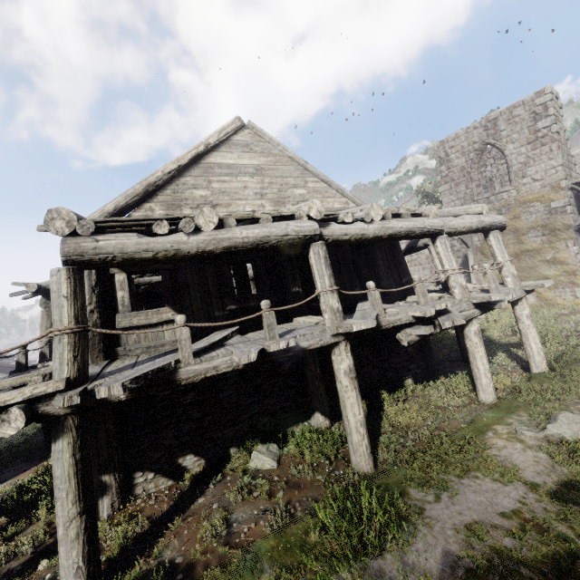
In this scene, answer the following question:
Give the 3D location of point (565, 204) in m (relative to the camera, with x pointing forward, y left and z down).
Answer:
(14.71, -13.95, -4.34)

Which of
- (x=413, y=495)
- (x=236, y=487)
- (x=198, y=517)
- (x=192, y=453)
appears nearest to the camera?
(x=413, y=495)

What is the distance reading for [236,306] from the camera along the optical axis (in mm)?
7355

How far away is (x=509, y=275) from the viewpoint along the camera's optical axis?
885 cm

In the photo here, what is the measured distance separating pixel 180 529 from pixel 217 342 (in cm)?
321

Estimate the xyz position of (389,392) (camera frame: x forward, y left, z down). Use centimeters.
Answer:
(858, -294, 304)

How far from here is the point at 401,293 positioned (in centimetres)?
991

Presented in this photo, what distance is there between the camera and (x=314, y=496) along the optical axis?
527 centimetres

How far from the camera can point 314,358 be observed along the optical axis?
25.1 feet

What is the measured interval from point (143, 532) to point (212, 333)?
150 inches

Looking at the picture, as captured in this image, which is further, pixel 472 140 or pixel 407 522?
pixel 472 140

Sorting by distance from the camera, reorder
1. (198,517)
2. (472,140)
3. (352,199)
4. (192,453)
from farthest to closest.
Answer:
(472,140), (352,199), (192,453), (198,517)

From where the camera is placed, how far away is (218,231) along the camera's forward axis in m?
5.46

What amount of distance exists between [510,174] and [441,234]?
41.5ft

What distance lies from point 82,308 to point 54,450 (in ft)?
6.39

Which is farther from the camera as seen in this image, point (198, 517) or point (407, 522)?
point (198, 517)

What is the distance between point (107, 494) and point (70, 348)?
11.3 ft

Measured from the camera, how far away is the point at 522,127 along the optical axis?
15688 millimetres

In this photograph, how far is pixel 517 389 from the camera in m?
7.54

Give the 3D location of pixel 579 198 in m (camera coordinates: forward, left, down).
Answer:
(16.48, -16.46, -5.18)

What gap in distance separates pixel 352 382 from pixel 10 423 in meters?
5.18

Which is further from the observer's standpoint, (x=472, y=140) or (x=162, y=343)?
(x=472, y=140)

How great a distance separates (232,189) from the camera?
8250mm
